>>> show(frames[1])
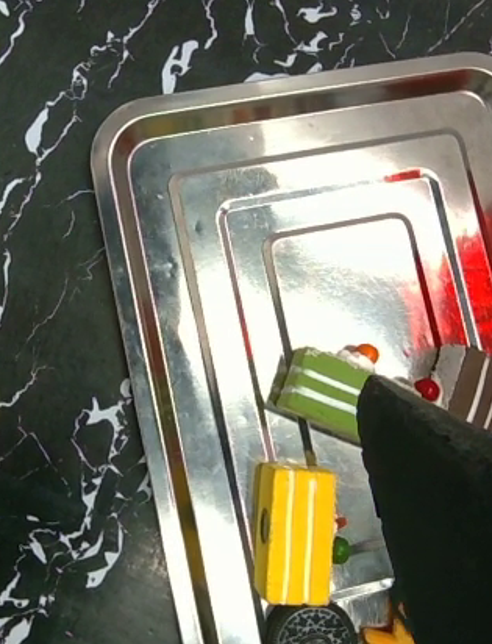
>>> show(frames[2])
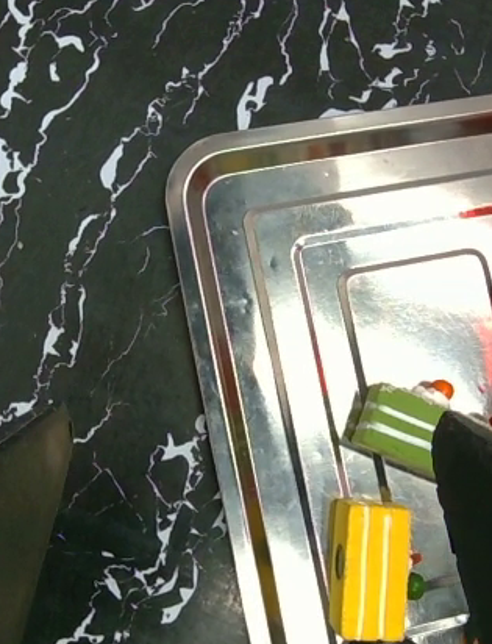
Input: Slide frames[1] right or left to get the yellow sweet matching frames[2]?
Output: right
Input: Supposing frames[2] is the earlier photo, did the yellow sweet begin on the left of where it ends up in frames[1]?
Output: no
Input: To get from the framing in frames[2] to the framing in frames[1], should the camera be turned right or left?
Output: right
